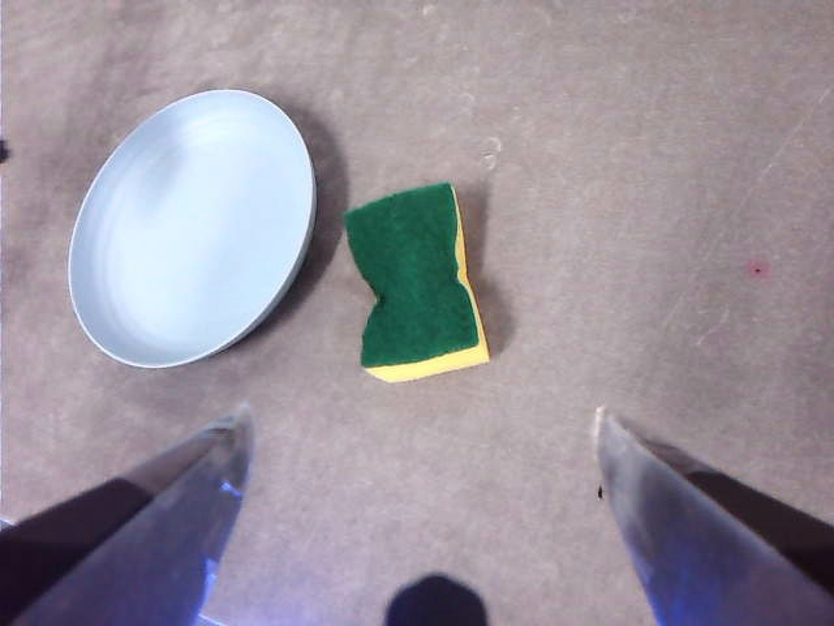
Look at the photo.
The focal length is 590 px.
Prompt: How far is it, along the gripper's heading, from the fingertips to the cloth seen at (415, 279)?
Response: 18.8 cm

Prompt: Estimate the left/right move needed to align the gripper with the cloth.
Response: Left 0.6 cm

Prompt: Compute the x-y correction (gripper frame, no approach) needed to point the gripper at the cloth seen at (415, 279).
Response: Left 0.6 cm; down 2.7 cm

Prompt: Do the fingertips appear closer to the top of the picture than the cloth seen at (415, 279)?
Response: No

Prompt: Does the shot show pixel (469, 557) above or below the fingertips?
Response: Below

